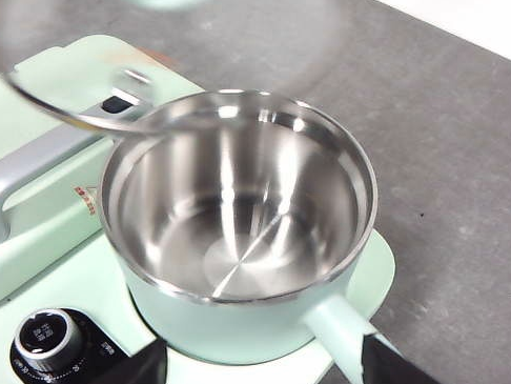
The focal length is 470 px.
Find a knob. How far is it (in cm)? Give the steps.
Position in the image: (48, 339)
Opposite edges: (27, 317), (70, 361)
Size in pixels = sqrt((70 - 27)^2 + (361 - 317)^2) = 62 px
True size ≈ 3.7 cm
Depth = focal length * true size / size in pixels = 470 * 3.7 / 62 = 28.0 cm
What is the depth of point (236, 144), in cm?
32.8
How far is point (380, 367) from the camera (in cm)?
10.3
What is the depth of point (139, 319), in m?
0.311
